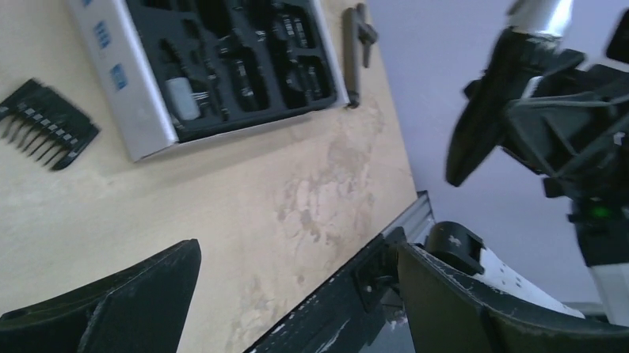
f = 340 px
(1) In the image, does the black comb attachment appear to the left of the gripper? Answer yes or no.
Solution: yes
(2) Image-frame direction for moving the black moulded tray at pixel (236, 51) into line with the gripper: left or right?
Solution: right
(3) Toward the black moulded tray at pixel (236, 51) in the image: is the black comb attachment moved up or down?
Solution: up
